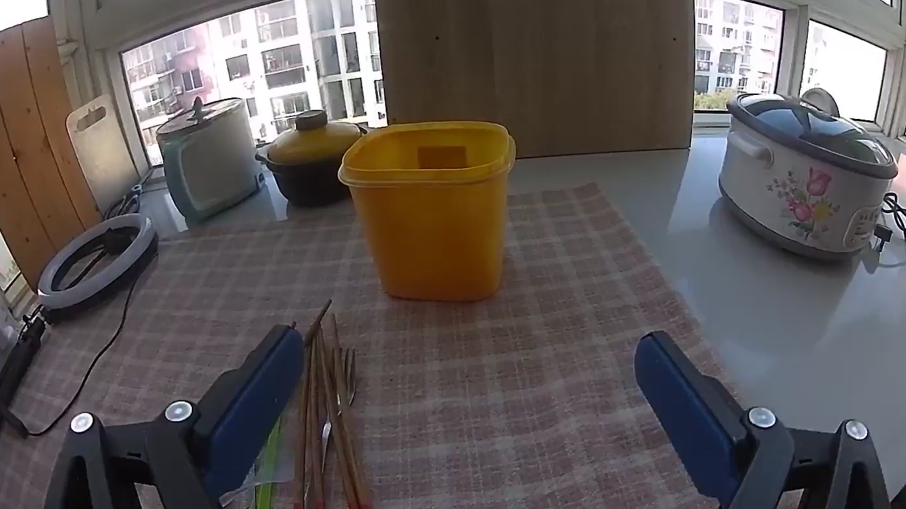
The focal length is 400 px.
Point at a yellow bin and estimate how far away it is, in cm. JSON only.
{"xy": [428, 186], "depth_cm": 30.1}
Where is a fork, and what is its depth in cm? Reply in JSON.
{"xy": [345, 354], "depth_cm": 32.3}
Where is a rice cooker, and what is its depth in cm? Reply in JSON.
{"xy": [211, 169], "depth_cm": 52.5}
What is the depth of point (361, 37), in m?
0.67
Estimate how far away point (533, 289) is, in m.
0.39
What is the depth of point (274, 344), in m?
0.09
